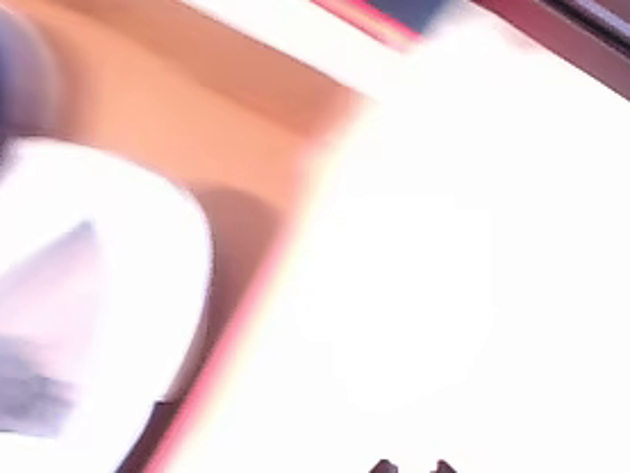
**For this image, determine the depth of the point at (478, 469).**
Around 14.1 inches.

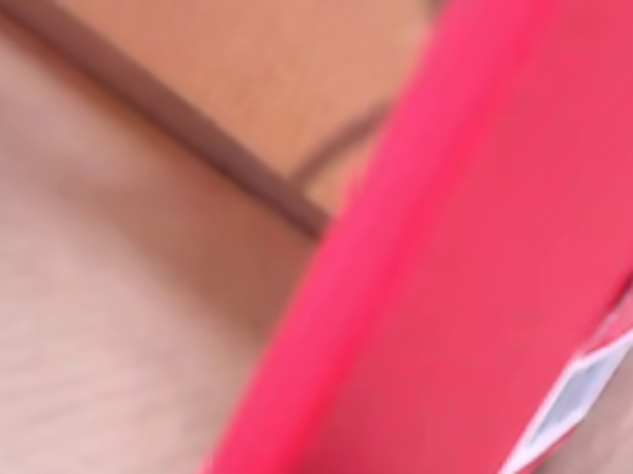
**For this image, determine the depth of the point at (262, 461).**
Around 3.1 inches.

